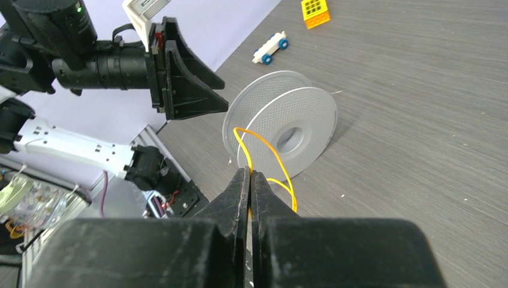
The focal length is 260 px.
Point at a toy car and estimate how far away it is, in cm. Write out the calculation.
Position in the image: (277, 43)
Edges: (256, 62), (286, 36)
Size in the image = sqrt((286 - 256)^2 + (62 - 36)^2) = 40 px
Real size ≈ 11.0 cm
Depth = focal length * real size / size in the image = 260 * 11.0 / 40 = 71.5 cm
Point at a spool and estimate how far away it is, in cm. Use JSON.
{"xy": [293, 117], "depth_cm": 40.5}
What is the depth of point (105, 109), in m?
0.784
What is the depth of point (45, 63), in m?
0.301
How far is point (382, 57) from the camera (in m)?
0.563
